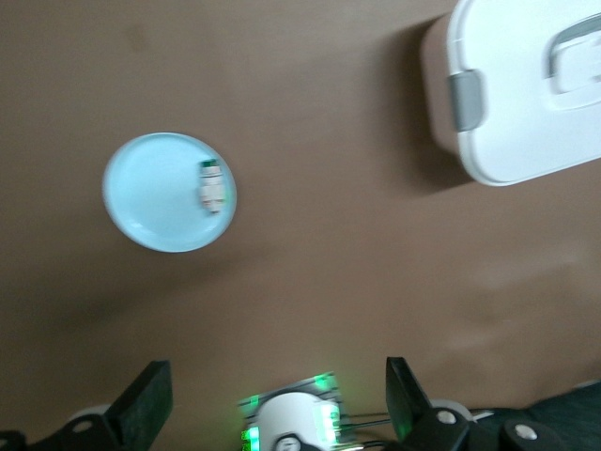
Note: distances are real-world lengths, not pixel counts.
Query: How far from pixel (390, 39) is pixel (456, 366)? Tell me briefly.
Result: About 25.1 inches apart.
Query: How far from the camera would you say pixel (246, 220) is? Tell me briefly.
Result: Maybe 23.2 inches.
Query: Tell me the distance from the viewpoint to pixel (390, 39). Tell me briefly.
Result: The camera is 20.5 inches from pixel (390, 39).
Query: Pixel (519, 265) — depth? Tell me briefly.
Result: That's 27.0 inches.
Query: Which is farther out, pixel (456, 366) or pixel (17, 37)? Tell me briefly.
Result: The farther one is pixel (456, 366).
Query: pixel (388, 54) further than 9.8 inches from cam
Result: yes
